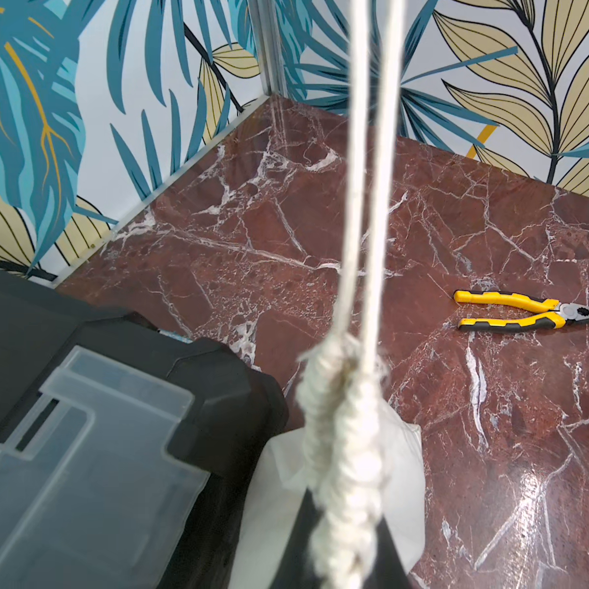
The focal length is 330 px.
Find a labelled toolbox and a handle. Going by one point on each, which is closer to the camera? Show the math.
Labelled toolbox: pixel (61, 457), depth: about 16.4 cm
Handle: pixel (480, 297), depth: about 41.5 cm
Compare the depths: 16.4 < 41.5
Answer: labelled toolbox
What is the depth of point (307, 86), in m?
0.70
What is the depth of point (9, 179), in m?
0.39
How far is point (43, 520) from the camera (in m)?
0.15
